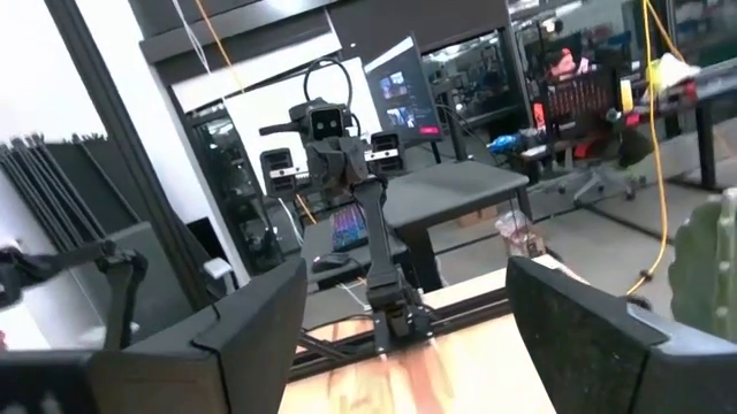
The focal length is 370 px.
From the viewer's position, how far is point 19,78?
264.5 cm

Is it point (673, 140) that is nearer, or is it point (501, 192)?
point (501, 192)

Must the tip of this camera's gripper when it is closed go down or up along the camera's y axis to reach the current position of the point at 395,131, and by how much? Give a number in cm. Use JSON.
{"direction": "up", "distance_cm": 13.0}

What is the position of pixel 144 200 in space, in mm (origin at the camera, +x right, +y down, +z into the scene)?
(-415, -13, 665)

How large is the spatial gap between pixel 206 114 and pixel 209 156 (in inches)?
16.61

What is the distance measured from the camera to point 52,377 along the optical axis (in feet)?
0.11

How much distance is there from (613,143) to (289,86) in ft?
8.84

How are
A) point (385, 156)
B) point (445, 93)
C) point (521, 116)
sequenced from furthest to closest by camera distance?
point (521, 116) → point (445, 93) → point (385, 156)

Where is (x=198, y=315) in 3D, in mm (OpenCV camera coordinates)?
(-32, 20, 67)

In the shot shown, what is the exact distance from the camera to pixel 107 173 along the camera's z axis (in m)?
2.78

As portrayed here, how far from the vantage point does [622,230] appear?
2757 mm

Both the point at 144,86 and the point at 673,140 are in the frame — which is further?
the point at 673,140

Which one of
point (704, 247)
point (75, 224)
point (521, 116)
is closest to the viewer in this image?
point (704, 247)

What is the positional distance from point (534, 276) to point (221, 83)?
4048 millimetres

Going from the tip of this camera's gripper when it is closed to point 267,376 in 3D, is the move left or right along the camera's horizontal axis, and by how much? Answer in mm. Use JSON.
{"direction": "left", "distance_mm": 33}

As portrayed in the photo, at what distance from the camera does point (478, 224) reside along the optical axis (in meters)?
3.58

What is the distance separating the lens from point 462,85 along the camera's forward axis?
371.1 centimetres

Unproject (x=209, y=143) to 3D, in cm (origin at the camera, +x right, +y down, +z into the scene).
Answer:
(-166.3, -65.1, 372.4)

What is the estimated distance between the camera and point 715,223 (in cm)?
26.1

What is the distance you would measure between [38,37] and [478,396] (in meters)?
3.79

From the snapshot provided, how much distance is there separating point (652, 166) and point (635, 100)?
3.386 ft

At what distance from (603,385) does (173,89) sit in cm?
426.7

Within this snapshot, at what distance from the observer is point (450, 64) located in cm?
365.9

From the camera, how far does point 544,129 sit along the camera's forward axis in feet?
7.97

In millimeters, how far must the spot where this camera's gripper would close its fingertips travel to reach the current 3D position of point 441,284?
1116

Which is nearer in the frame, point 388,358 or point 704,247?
point 704,247

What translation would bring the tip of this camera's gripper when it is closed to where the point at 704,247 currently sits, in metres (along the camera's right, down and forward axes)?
(0.231, 0.011, 0.160)
